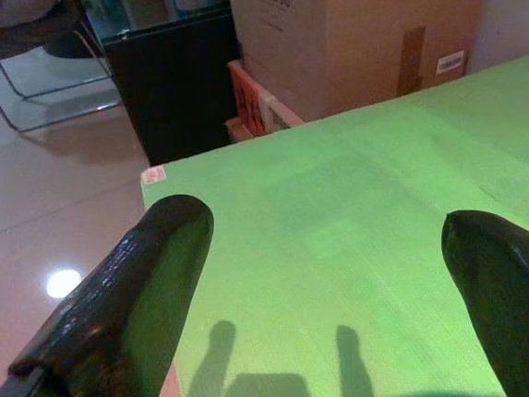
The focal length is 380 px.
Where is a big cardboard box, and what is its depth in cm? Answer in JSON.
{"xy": [342, 33], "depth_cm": 49.2}
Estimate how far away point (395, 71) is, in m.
0.576
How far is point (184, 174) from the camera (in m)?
0.375
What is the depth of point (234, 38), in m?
0.812
